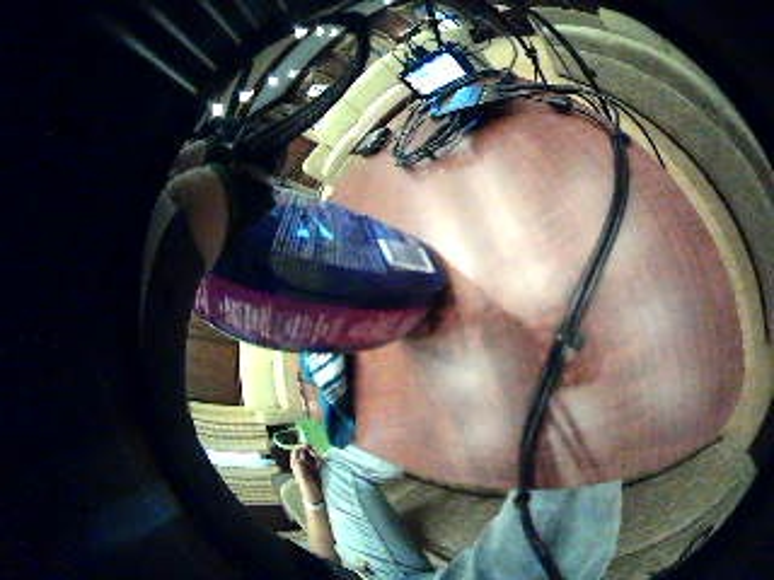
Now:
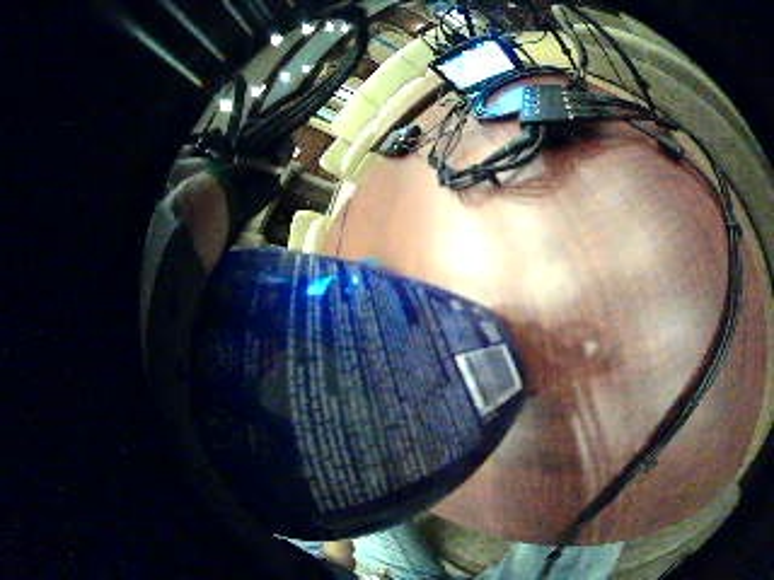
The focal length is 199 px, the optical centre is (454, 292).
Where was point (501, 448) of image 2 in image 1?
[425, 356]
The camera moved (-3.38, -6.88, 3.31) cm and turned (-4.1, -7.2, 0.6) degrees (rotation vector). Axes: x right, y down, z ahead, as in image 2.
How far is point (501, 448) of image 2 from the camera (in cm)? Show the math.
Match in image 1: (425, 356)
Lens distortion: too large to triangulate
Depth ≈ 10.1 cm
